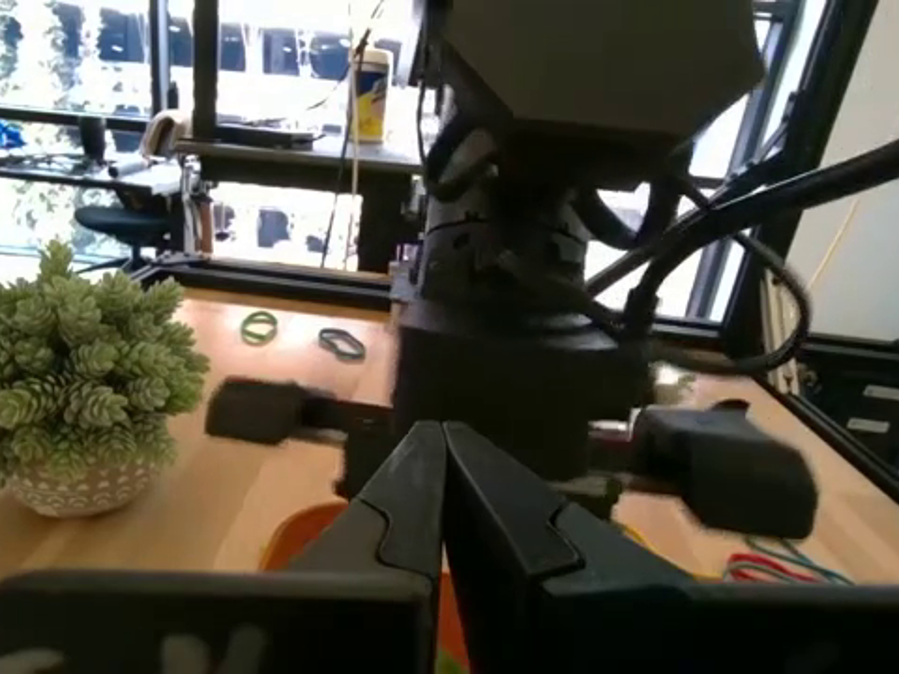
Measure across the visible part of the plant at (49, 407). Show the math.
True span ≈ 10.4 cm
Edges: (24, 280), (64, 478)
Span in pixels = √((64 - 24)² + (478 - 280)²) = 202 px
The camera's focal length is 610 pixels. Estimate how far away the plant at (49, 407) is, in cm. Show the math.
Depth = focal length · true span / span in pixels = 610 · 10.4 / 202 = 31.4 cm
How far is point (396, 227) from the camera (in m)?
1.100
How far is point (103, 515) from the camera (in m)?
0.355
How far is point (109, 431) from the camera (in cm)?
29.9
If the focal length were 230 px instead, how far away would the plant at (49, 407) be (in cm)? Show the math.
Depth = focal length · true span / span in pixels = 230 · 10.4 / 202 = 11.8 cm
